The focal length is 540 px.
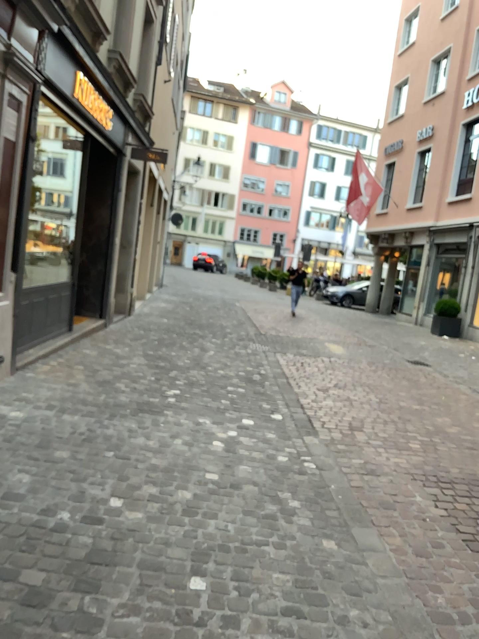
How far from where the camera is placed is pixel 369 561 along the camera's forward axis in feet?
8.55

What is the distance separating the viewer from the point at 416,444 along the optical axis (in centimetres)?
458

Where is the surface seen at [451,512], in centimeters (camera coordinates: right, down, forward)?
(130, 122, 328)

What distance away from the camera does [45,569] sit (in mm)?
2148

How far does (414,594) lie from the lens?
239 centimetres

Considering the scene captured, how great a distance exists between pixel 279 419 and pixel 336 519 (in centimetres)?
188

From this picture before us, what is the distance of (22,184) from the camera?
462 centimetres

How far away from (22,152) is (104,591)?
12.2ft

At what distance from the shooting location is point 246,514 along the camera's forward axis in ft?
9.51

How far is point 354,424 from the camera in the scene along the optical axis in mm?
4934

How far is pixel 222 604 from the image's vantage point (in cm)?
211

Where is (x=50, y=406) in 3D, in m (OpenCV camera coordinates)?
(-1.45, 0.72, 4.12)

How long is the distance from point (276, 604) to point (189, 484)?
1108 mm

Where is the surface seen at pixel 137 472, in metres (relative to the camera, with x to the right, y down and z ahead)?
(-0.61, 0.96, 3.22)

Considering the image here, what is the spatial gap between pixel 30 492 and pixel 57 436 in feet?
2.66

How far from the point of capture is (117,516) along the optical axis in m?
2.65
